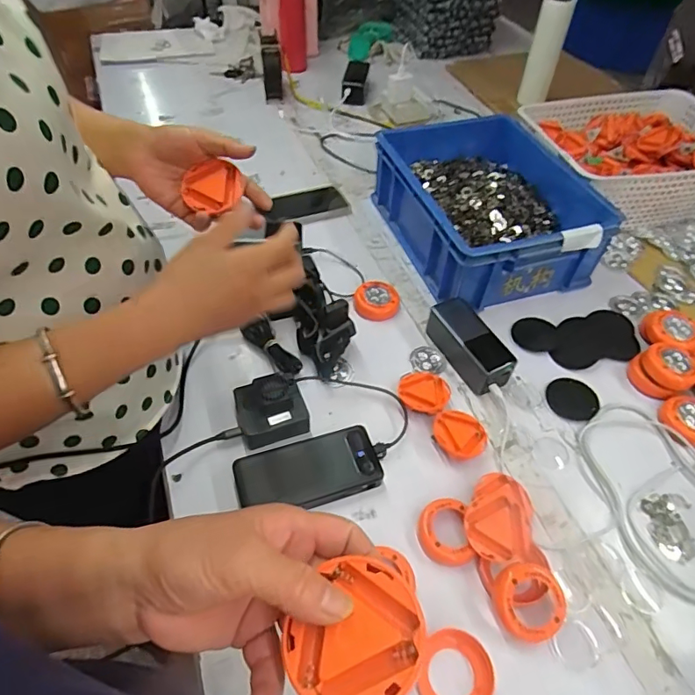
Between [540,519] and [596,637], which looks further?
[540,519]

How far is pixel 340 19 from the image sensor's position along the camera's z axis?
1.53 meters

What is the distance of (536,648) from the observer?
18.60 inches

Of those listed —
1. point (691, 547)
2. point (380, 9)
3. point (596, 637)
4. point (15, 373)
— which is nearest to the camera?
point (15, 373)

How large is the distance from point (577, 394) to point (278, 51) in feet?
3.25

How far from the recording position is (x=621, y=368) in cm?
69.7

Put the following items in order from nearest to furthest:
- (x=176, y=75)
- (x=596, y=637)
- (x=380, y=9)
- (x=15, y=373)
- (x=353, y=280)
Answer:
(x=15, y=373)
(x=596, y=637)
(x=353, y=280)
(x=176, y=75)
(x=380, y=9)

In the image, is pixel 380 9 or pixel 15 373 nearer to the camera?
pixel 15 373

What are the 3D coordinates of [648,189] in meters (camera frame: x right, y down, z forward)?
(0.489, -0.258, 0.823)

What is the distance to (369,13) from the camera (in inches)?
60.70

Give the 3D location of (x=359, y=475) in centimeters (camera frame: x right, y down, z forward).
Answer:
(1.3, 14.0, 55.5)

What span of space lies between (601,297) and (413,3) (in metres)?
1.08

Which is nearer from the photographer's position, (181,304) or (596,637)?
(181,304)

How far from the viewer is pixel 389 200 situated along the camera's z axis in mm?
891

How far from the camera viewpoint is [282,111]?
1.15 metres

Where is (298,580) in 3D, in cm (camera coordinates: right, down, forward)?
(-2.3, 10.8, 23.5)

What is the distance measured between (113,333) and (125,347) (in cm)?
1.5

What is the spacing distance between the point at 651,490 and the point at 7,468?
68.3 centimetres

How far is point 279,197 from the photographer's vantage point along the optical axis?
905 millimetres

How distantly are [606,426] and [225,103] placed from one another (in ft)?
3.43

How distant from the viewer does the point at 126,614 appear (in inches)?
9.83

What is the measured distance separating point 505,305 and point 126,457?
0.56 m

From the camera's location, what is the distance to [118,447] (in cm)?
52.5
